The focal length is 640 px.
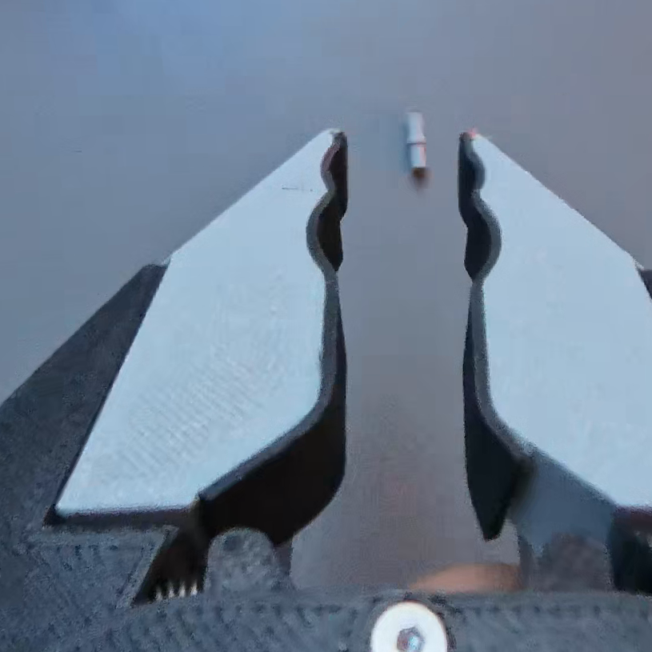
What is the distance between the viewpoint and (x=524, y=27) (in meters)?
0.177

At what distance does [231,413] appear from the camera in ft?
0.256

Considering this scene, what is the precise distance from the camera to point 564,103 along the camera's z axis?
0.179 metres

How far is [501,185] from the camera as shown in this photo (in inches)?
4.27

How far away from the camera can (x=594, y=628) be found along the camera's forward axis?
5.4 cm
